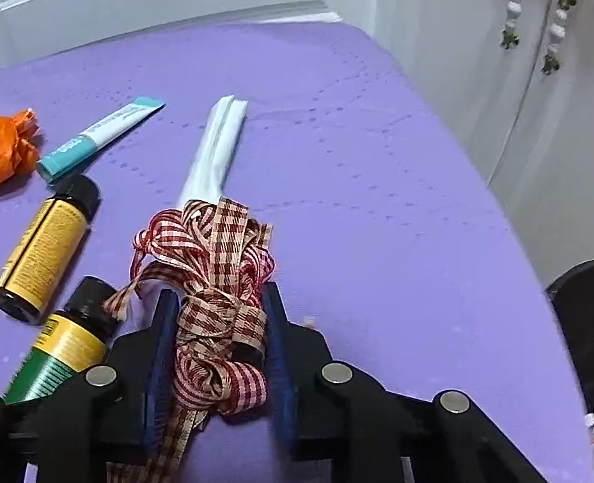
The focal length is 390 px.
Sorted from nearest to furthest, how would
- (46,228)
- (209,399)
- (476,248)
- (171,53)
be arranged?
1. (209,399)
2. (46,228)
3. (476,248)
4. (171,53)

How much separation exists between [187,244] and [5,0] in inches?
26.06

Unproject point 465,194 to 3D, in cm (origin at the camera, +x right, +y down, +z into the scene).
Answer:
(8.6, -2.2, 18.6)

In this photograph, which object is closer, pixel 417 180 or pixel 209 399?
pixel 209 399

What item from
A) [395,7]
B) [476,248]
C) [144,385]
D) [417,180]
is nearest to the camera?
[144,385]

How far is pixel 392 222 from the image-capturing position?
17.2 centimetres

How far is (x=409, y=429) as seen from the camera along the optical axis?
0.07 meters

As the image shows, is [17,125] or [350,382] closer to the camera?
[350,382]

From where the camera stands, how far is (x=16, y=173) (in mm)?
177

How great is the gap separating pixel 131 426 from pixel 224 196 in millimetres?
126

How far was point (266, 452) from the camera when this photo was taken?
0.11m

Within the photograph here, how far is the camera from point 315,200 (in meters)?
0.18

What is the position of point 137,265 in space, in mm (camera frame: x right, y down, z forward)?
(-52, 8, 121)

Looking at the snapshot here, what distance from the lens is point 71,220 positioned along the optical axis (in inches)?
5.81

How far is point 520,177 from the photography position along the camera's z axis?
1.775 ft

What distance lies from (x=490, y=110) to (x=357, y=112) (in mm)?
452

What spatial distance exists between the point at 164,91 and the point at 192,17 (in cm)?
47.6

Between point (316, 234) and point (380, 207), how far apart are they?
0.112 ft

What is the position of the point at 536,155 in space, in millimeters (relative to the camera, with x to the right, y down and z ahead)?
(362, -114, 496)

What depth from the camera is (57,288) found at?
14.2 centimetres

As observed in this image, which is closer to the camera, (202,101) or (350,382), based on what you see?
(350,382)

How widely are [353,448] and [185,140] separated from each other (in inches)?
7.18

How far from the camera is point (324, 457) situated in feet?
0.23
